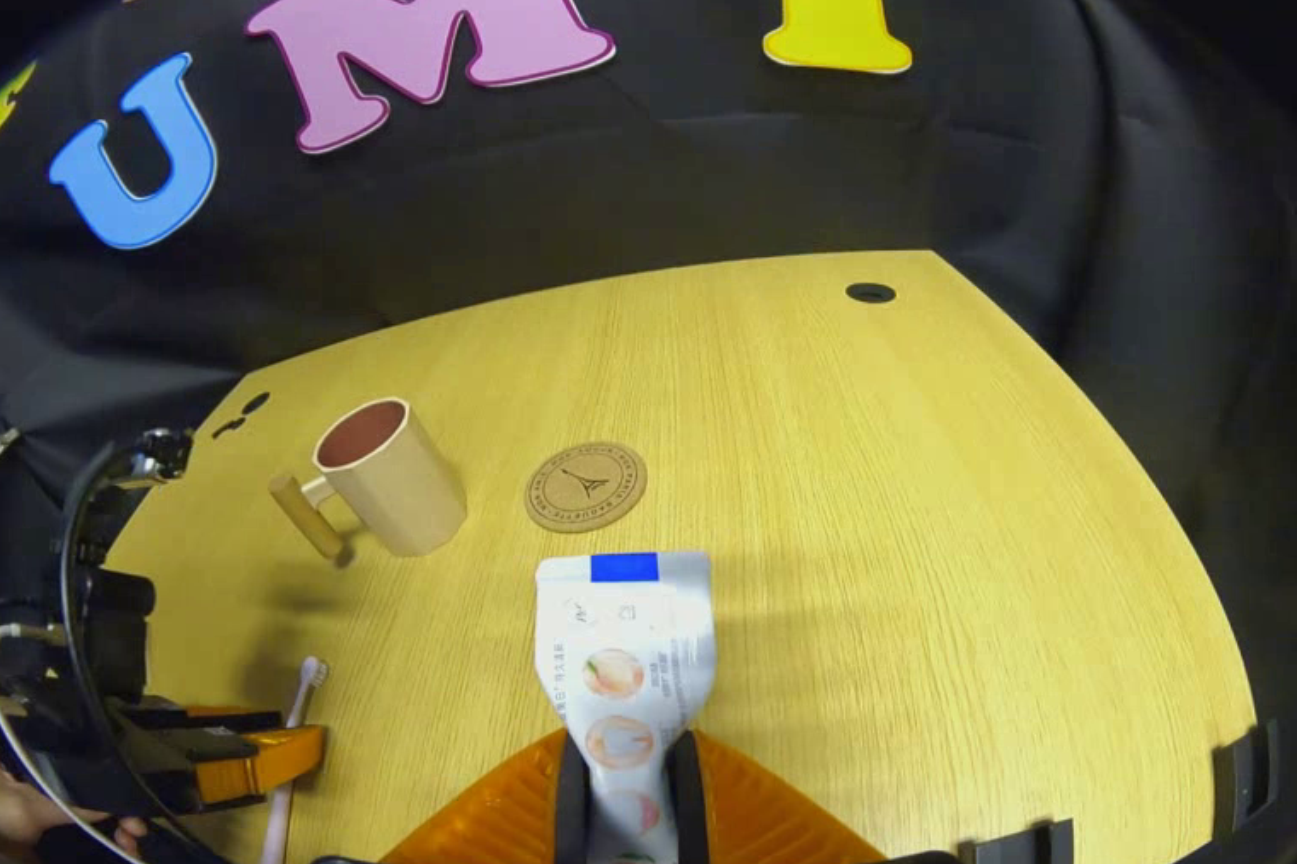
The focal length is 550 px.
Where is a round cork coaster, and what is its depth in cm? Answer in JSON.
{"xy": [585, 488], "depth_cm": 39.3}
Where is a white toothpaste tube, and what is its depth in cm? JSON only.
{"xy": [622, 658], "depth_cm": 12.9}
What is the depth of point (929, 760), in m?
0.201
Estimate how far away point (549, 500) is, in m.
0.392
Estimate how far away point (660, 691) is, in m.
0.125
